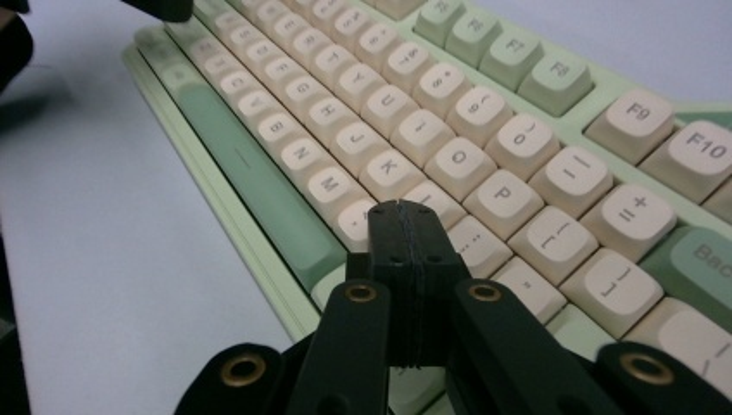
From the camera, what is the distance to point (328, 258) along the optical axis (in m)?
0.118

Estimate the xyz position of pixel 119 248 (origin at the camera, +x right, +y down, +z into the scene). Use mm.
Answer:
(-112, 19, 170)

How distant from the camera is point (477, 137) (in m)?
0.128

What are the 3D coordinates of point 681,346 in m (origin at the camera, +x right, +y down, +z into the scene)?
(0.073, 0.032, 0.086)

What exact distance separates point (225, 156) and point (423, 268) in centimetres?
10.7

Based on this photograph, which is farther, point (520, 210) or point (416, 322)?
point (520, 210)

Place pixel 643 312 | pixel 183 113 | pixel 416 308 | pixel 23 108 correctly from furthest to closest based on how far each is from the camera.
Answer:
pixel 23 108 > pixel 183 113 > pixel 643 312 > pixel 416 308

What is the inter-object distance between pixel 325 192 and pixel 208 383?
3.26 inches

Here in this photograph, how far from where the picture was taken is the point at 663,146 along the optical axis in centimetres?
10.8

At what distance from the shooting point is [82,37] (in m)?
0.276

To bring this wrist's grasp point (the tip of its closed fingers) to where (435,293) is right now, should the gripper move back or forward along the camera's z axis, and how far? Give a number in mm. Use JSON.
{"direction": "back", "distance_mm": 40}

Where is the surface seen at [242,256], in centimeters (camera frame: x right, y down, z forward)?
(-4.4, 1.8, 13.5)

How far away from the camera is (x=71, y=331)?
153 millimetres

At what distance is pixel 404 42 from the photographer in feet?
0.516

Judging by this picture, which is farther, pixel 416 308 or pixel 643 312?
pixel 643 312

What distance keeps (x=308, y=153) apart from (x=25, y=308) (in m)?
0.144

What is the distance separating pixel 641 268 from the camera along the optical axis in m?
0.096

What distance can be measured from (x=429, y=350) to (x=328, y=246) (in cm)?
5.5

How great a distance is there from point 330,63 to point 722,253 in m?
0.144

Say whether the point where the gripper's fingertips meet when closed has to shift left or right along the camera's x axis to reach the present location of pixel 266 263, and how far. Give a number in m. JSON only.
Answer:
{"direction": "left", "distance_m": 0.042}

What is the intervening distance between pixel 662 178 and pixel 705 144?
0.043 feet

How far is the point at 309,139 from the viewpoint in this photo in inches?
5.73

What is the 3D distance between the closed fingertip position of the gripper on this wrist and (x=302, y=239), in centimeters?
3.2

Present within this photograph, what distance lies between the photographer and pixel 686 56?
16.7cm

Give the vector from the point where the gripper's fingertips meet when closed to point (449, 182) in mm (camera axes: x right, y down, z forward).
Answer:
(19, -15, 11)

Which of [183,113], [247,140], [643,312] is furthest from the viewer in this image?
[183,113]

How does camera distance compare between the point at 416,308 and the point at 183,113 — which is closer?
the point at 416,308
